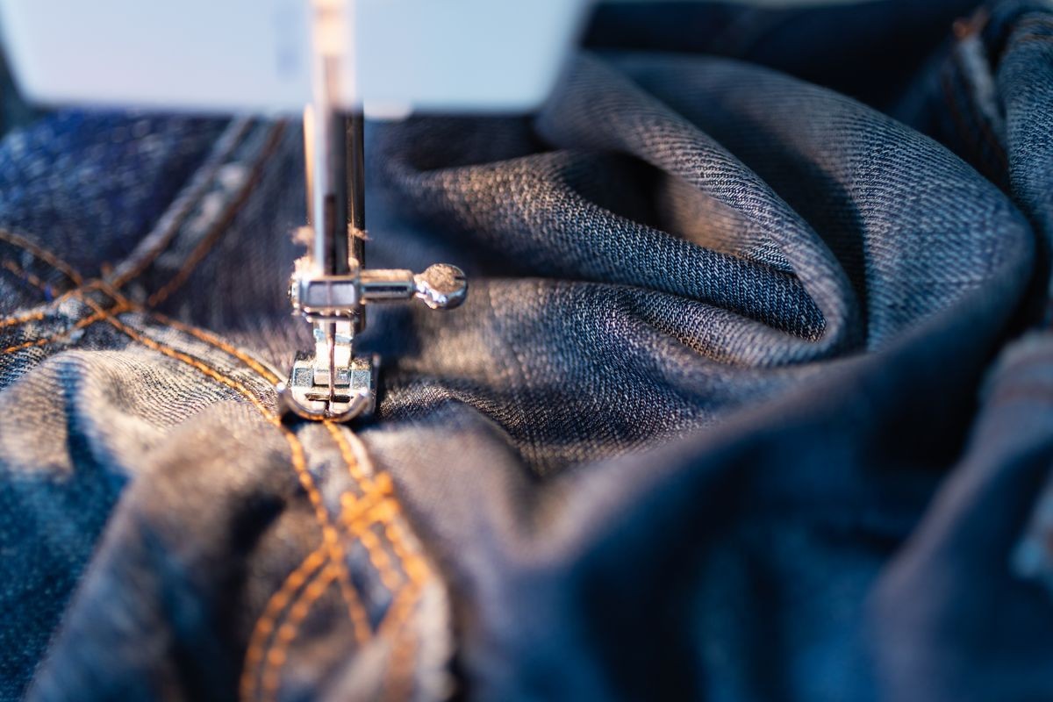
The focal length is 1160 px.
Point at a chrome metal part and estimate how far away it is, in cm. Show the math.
Pixel: (341, 268)
Endpoints: (332, 47), (344, 420)
Span in the image = sqrt((344 - 332)**2 + (420 - 47)**2) = 373 px
Physical span ~ 7.2 cm
Depth = focal length * physical span / span in the image = 1160 * 7.2 / 373 = 22.4 cm
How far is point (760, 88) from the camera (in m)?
0.29
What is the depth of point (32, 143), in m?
0.30
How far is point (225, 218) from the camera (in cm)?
30.1
